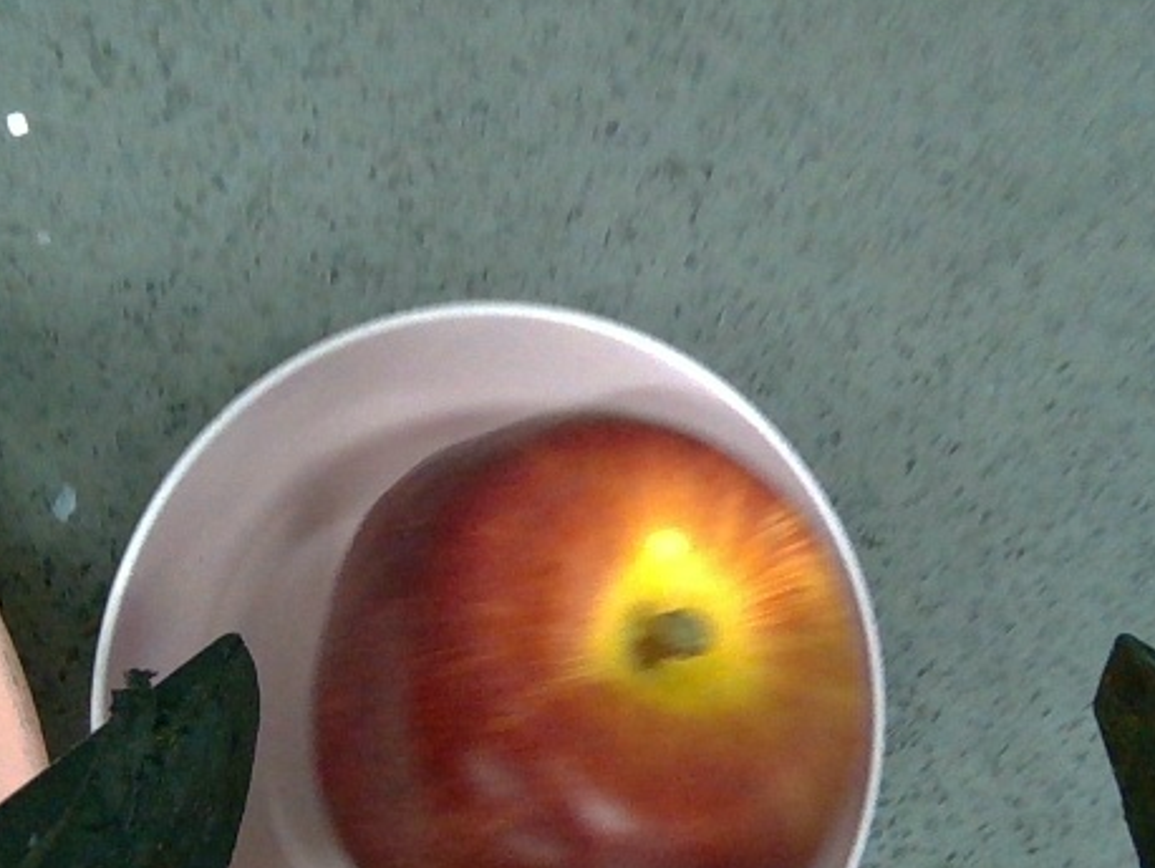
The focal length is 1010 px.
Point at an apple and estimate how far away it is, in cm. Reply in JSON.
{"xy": [593, 702], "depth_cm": 11.6}
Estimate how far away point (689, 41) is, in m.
0.24
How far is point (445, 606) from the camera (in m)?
0.12
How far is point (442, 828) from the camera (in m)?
0.11
